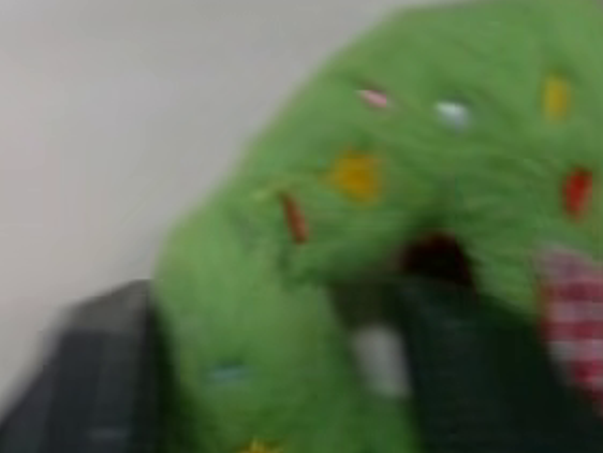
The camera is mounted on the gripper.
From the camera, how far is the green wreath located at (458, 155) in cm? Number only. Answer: 9.5
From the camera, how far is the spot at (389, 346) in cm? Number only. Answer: 9.5
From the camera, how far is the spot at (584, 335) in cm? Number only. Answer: 9.3
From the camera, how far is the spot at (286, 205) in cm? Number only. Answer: 9.5
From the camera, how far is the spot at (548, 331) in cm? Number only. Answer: 9.2
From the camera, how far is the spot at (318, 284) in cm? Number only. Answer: 9.3
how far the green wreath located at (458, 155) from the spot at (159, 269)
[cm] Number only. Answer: 3.5
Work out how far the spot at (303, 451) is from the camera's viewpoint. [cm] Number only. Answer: 8.7
